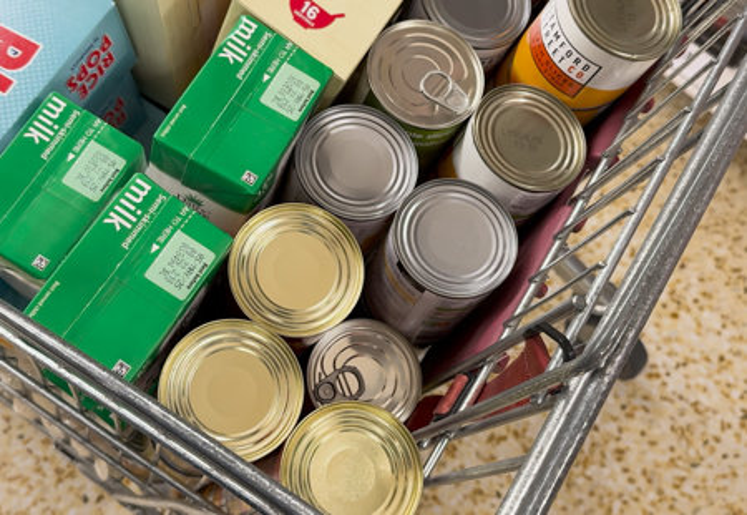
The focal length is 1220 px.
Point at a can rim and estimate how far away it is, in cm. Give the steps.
Position in the image: (258, 351)
Edge pixels: (176, 344), (297, 417)
Size in pixels = √((297 - 176)² + (417 - 344)²) = 141 px
Physical size ≈ 7.8 cm
Distance from the camera = focal length · physical size / size in pixels = 1220 · 7.8 / 141 = 67.5 cm
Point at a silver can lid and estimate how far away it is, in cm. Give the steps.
Position in the image: (356, 161)
Edge pixels: (301, 135), (412, 188)
Size in pixels = √((412 - 301)² + (188 - 135)²) = 123 px
Physical size ≈ 7.3 cm
Distance from the camera = focal length · physical size / size in pixels = 1220 · 7.3 / 123 = 72.4 cm
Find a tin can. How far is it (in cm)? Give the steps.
Position in the image: (440, 259)
Edge pixels: (392, 326), (488, 193)
Size in pixels = √((488 - 392)² + (326 - 193)²) = 164 px
Physical size ≈ 9.6 cm
Distance from the camera = focal length · physical size / size in pixels = 1220 · 9.6 / 164 = 71.4 cm
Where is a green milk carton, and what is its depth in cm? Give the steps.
Position in the image: (131, 281)
Edge pixels: (58, 384), (183, 205)
Size in pixels = √((183 - 58)² + (384 - 205)²) = 218 px
Physical size ≈ 11.6 cm
Distance from the camera = focal length · physical size / size in pixels = 1220 · 11.6 / 218 = 64.9 cm
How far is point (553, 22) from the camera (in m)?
0.710
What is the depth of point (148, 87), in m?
0.778
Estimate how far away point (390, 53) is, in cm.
72.8
